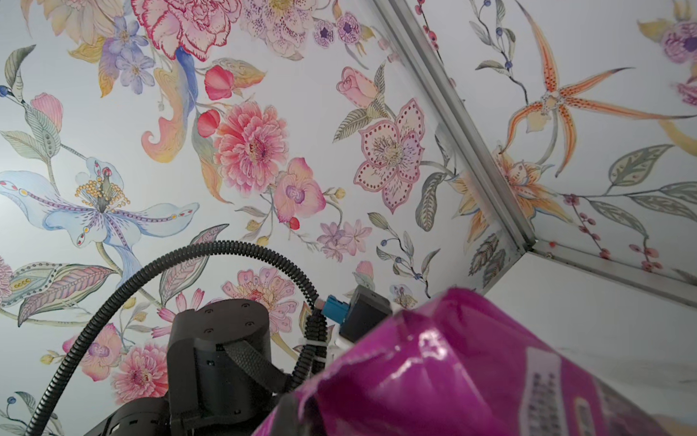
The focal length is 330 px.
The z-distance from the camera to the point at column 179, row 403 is 19 cm.
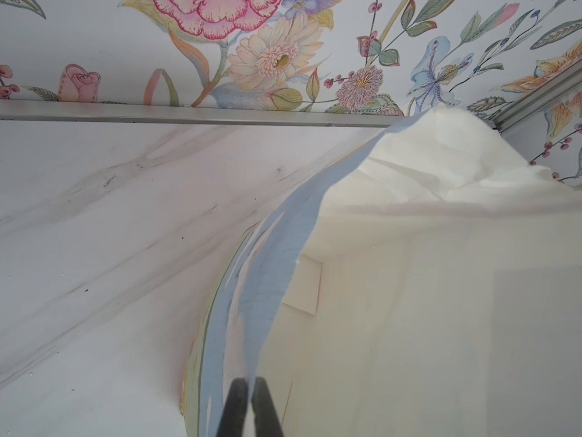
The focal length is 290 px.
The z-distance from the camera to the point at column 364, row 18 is 44 cm.
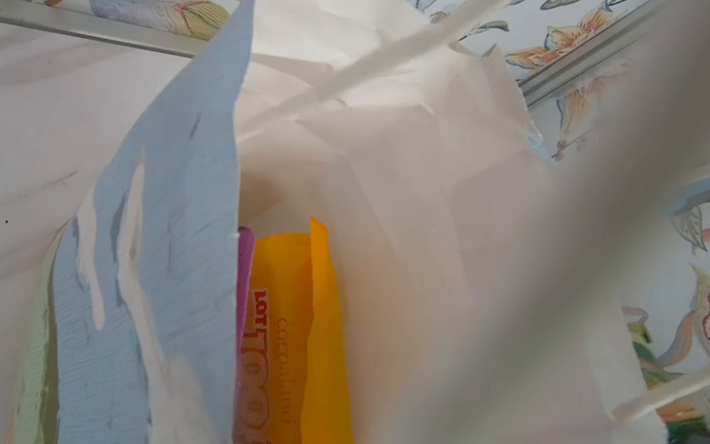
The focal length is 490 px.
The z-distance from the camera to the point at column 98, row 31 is 40 cm.
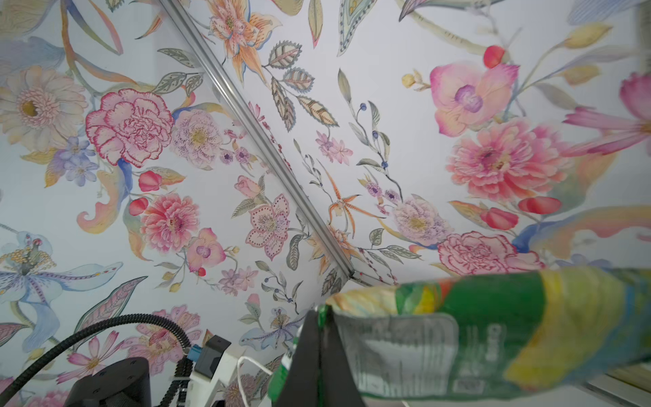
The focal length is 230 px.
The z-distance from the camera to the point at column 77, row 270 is 46 cm.
